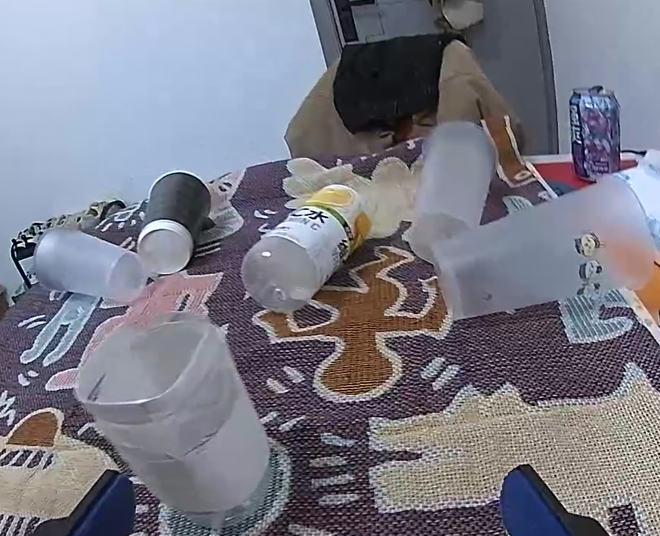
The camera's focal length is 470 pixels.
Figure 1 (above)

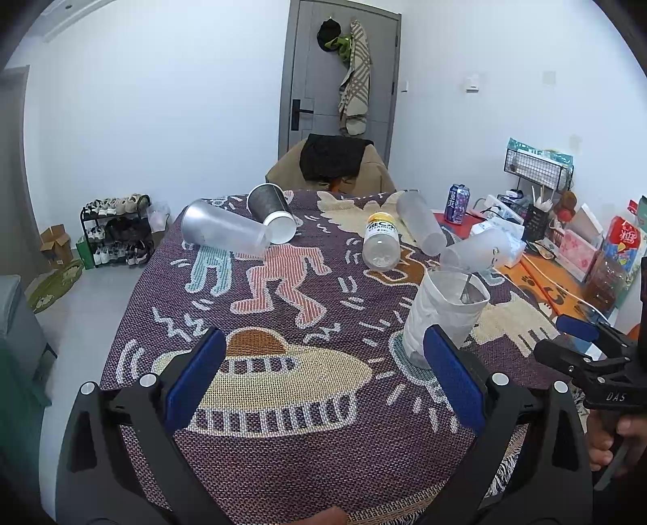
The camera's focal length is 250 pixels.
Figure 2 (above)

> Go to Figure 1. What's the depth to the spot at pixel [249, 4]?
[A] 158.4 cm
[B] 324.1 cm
[A]
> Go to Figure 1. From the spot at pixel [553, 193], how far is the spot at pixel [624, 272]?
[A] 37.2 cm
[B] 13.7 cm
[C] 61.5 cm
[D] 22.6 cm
[D]
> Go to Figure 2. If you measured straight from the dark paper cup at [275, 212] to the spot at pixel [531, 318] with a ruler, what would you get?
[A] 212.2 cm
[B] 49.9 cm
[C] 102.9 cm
[B]
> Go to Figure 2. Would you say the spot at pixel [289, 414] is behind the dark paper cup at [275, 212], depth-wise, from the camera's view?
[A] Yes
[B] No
[B]
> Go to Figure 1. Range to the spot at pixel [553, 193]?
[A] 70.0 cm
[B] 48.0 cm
[B]
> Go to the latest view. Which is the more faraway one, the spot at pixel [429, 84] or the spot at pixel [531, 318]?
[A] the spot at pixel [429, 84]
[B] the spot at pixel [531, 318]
[A]
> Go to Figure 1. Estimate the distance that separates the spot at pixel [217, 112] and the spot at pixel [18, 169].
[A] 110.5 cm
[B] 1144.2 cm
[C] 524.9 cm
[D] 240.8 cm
[A]
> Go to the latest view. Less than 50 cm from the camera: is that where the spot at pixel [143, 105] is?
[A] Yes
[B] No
[B]
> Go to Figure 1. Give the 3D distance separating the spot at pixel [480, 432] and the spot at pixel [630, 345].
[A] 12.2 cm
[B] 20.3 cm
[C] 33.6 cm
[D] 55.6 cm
[A]
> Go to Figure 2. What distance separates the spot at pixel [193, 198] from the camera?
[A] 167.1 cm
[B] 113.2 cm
[A]
